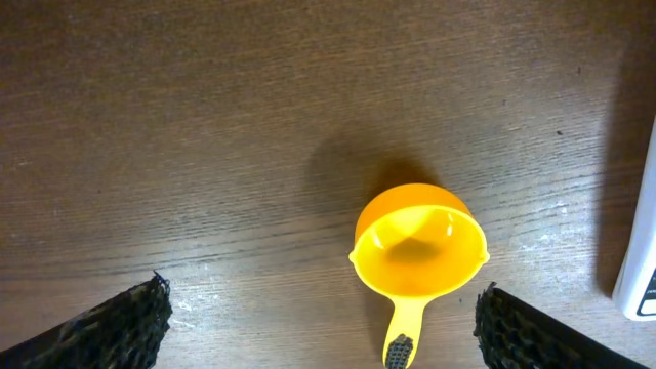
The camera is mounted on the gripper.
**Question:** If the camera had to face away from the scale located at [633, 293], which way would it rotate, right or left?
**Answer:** left

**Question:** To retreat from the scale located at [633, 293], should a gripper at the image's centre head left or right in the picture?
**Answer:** left

